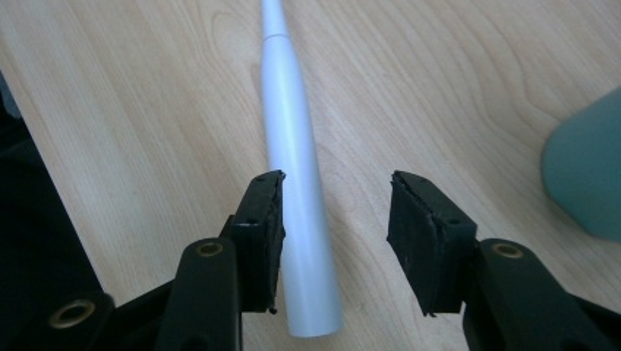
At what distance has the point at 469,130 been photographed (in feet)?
0.57

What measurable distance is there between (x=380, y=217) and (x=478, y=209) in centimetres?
5.2

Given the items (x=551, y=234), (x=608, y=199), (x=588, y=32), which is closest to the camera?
(x=608, y=199)

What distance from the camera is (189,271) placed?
6.1cm

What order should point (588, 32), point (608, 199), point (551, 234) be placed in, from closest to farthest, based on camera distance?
1. point (608, 199)
2. point (551, 234)
3. point (588, 32)

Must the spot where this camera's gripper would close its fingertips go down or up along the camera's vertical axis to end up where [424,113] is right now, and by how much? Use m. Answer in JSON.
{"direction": "up", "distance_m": 0.041}

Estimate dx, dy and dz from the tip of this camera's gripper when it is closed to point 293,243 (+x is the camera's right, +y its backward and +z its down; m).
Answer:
(-0.016, -0.036, 0.025)

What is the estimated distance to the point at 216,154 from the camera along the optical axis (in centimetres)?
17.5

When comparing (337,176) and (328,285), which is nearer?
(328,285)

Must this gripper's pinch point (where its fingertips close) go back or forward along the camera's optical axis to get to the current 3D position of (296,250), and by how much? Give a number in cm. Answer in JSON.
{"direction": "forward", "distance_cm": 3.6}

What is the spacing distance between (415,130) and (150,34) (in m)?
0.17

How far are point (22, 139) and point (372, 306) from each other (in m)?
0.23

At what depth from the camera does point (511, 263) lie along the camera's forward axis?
0.204ft

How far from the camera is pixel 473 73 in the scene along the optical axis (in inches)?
7.13

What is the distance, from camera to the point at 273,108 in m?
0.16

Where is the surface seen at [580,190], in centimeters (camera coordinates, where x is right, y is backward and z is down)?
(12.5, -14.6, 0.7)

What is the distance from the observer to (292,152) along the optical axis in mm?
153

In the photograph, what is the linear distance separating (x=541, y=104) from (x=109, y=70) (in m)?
0.25

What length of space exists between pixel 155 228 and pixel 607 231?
224 millimetres

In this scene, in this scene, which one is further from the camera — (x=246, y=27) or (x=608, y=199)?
(x=246, y=27)

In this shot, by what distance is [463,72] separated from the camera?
0.595ft

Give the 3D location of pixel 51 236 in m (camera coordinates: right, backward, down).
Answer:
(-0.152, -0.186, 0.036)

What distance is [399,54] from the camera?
0.18 m

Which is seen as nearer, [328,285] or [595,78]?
[328,285]

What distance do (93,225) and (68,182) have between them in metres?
0.03

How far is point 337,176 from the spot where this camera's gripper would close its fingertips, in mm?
60

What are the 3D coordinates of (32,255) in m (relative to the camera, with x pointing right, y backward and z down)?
(-0.161, -0.183, 0.047)
